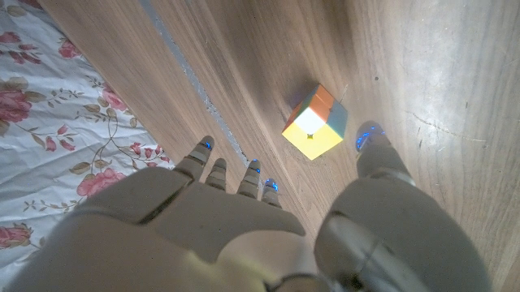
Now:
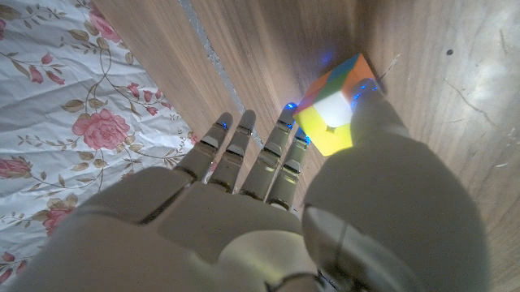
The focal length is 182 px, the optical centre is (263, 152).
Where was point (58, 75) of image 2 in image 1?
[70, 143]
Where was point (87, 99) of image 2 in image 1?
[93, 160]
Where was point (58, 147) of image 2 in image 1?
[60, 209]
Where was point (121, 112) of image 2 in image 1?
[123, 169]
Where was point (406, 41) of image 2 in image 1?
[349, 76]
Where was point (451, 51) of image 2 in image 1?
[377, 77]
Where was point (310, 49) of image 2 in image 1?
[287, 90]
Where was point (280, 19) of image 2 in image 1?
[263, 74]
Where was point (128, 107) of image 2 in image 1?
[130, 164]
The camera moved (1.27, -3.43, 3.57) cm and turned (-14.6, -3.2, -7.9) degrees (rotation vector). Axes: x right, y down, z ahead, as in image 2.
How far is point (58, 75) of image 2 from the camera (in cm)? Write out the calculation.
In image 1: (70, 143)
Lens distortion: small, but non-square pixels can throw off triangulation
Depth by eye ≈ 32.1 cm
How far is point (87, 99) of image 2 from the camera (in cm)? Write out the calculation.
In image 1: (93, 160)
Lens distortion: small
With the camera's turn undone = (93, 160) rotated by (14.6, 3.2, 7.9) degrees = (109, 91)
Shift in x = 109 - 87 = 22 px
Pixels from centre = 109 - 263 = -154 px
Depth = (focal length · move right - pixels from centre · move ahead) / shift = (182 · 1.27 - (-154) · 3.57) / 22 = (231.14 - (-549.78)) / 22 = 780.92 / 22 = 35.5 cm
